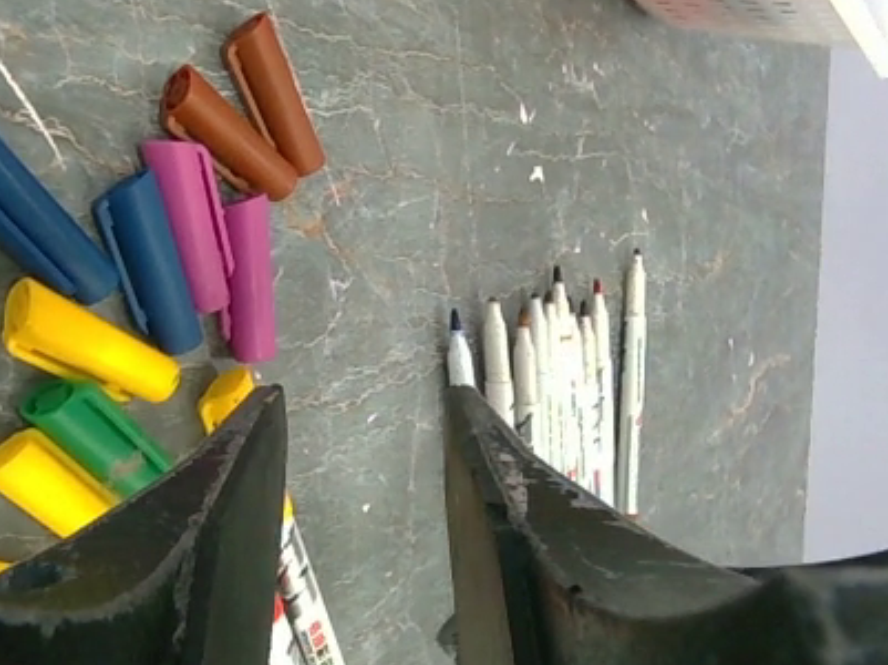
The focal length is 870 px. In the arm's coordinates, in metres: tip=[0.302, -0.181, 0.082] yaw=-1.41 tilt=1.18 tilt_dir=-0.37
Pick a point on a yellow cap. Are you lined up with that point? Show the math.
Yellow cap: pixel (60, 338)
Where the gripper would land if lowered vertically: (145, 391)
Error right in the picture ≈ -0.021 m
Error up in the picture ≈ 0.012 m
Picture right, in the arm's axes = (cos(yaw), sin(yaw)) = (cos(-1.41), sin(-1.41)) = (0.160, -0.987)
Picture up, in the arm's axes = (-sin(yaw), cos(yaw)) = (0.987, 0.160)
Move = error right * picture right + error up * picture up = -0.021 * (0.160, -0.987) + 0.012 * (0.987, 0.160) = (0.008, 0.023) m
Goal = tip + move = (0.302, -0.181) + (0.008, 0.023) = (0.310, -0.158) m
Length of the move = sqrt(0.008^2 + 0.023^2) = 0.024 m
Lined up (within 0.02 m)? 0.024 >= 0.02, so no
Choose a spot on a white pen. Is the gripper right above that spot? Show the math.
White pen: pixel (492, 326)
Where the gripper would land if lowered vertically: (145, 391)
Error right in the picture ≈ 0.149 m
Error up in the picture ≈ 0.014 m
Picture right, in the arm's axes = (cos(yaw), sin(yaw)) = (cos(-1.41), sin(-1.41)) = (0.160, -0.987)
Picture up, in the arm's axes = (-sin(yaw), cos(yaw)) = (0.987, 0.160)
Move = error right * picture right + error up * picture up = 0.149 * (0.160, -0.987) + 0.014 * (0.987, 0.160) = (0.038, -0.145) m
Goal = tip + move = (0.302, -0.181) + (0.038, -0.145) = (0.340, -0.326) m
Length of the move = sqrt(0.038^2 + (-0.145)^2) = 0.150 m
Lined up (within 0.02 m)? 0.150 >= 0.02, so no
